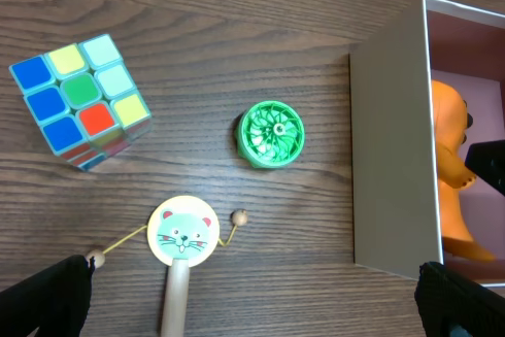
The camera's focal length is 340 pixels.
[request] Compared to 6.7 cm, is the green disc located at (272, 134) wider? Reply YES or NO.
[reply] NO
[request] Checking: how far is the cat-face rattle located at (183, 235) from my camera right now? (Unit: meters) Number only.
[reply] 0.235
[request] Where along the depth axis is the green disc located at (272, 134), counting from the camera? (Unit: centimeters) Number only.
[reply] 25.3
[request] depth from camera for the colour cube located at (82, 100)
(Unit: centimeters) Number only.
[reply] 18.6
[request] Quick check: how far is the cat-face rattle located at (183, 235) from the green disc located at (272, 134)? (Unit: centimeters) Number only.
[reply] 9.7
